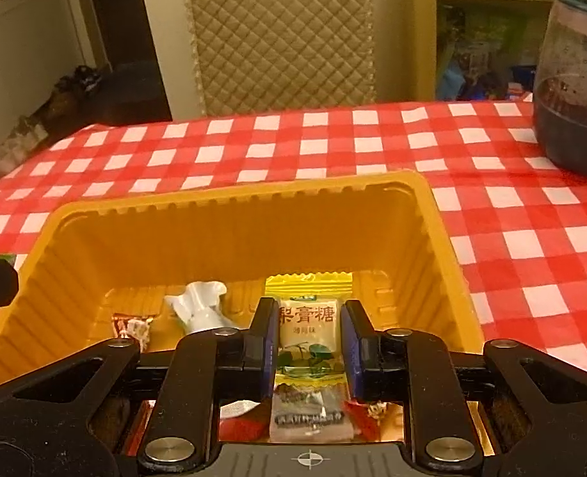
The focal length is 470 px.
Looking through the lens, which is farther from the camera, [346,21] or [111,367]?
[346,21]

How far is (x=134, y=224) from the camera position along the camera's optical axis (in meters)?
0.33

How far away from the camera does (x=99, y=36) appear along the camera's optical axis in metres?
2.88

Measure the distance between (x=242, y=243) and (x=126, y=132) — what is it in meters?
0.31

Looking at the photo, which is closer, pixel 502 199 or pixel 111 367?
pixel 111 367

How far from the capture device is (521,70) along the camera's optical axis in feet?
3.63

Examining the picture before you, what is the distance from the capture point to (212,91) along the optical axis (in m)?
1.11

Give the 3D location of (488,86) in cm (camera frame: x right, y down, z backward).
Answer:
(47.6, -36.3, -105.4)

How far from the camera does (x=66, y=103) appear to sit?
2517 millimetres

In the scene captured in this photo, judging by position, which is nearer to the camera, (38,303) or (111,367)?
(111,367)

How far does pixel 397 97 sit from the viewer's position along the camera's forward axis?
1284mm

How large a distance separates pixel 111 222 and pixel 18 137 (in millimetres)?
2360

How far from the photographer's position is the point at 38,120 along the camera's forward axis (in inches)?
94.26

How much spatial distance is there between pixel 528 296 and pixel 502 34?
43.48 inches

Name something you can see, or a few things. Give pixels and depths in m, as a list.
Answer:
- white-wrapped candy [199, 305]: 0.302 m
- yellow-wrapped candy [309, 324]: 0.136 m
- red-and-white checked tablecloth [554, 234]: 0.338 m

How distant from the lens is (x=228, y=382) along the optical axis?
0.09 metres

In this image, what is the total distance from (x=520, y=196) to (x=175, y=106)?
1.27 metres

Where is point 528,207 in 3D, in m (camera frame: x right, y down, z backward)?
(0.196, -0.023, -0.365)
